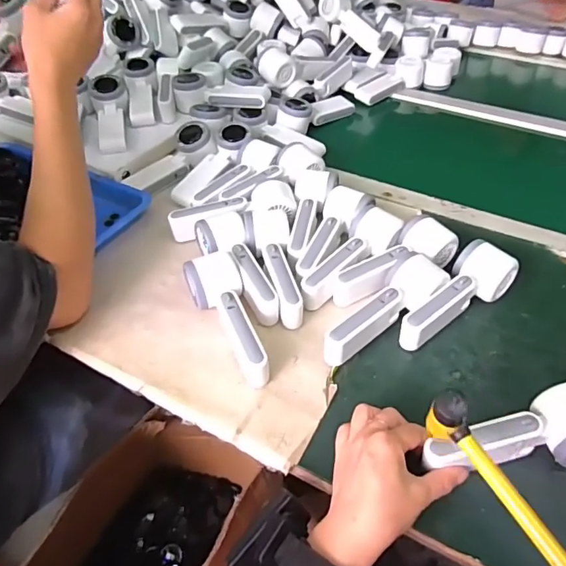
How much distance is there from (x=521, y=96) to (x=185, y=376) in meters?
1.166

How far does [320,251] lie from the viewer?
1.882 feet

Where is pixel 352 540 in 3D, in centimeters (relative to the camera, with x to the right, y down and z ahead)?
(5.0, 18.4, 35.3)

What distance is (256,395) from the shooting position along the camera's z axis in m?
0.482

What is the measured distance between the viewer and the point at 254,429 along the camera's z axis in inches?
18.06

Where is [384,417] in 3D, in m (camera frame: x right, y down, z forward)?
(0.089, 0.118, 0.426)

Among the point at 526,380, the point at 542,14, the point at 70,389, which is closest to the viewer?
the point at 526,380

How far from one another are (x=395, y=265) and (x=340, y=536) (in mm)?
284

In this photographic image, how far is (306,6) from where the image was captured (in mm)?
970

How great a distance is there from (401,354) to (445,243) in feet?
0.488

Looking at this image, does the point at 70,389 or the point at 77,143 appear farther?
the point at 70,389

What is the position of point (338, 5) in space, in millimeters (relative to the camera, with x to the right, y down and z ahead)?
(116, -580, 968)

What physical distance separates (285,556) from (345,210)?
402 mm

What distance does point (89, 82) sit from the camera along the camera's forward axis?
795 millimetres

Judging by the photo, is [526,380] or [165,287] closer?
[526,380]

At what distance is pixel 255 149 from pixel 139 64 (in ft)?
1.154

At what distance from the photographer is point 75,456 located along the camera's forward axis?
68.0 cm

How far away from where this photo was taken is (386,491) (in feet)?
1.203

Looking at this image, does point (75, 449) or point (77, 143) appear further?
point (75, 449)

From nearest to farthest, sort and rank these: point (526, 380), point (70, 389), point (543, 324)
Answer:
point (526, 380), point (543, 324), point (70, 389)

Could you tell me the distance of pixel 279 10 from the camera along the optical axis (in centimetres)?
94.6

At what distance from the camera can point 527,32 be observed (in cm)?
111.1

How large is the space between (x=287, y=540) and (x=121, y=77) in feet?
2.631
